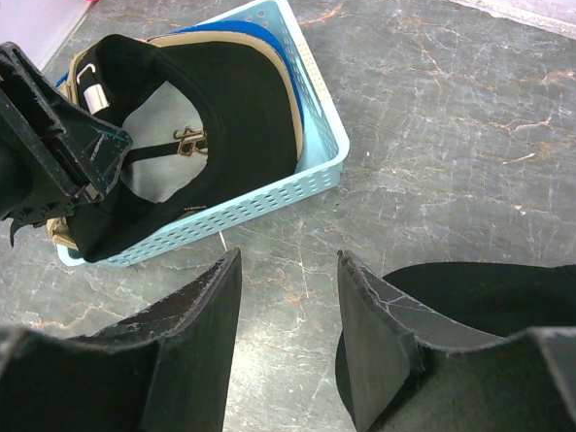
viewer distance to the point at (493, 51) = 43 cm
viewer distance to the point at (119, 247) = 33 cm
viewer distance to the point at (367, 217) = 40 cm
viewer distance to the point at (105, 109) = 32 cm
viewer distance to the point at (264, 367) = 38 cm
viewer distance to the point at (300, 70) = 41 cm
